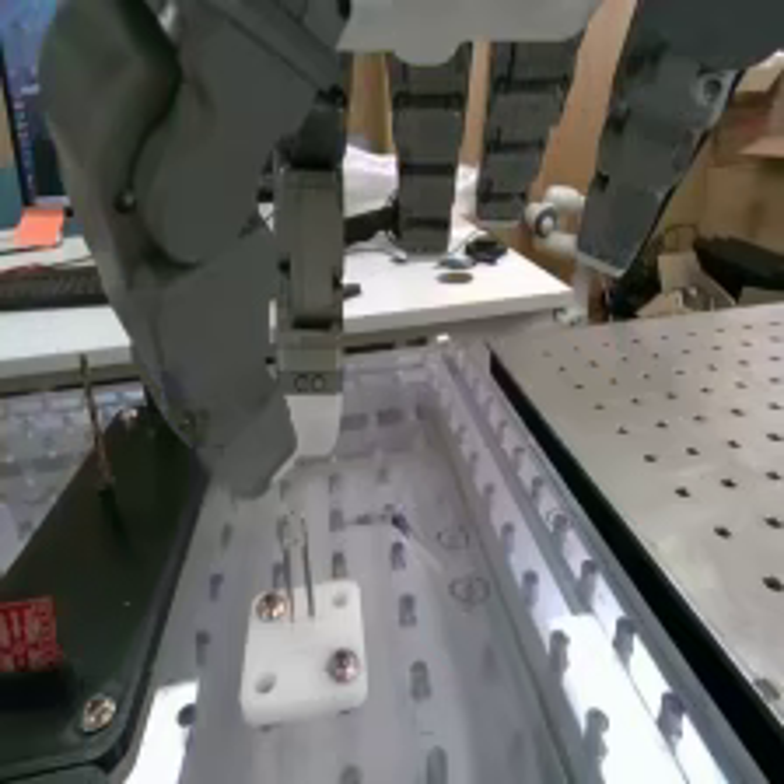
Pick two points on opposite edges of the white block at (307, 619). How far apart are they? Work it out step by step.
Real size: about 3.9 cm
Opposite edges: (250, 619), (362, 619)
Size in pixels = 362 - 250 = 112 px
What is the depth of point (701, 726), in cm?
14.0
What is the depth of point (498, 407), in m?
0.293
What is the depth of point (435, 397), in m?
0.311
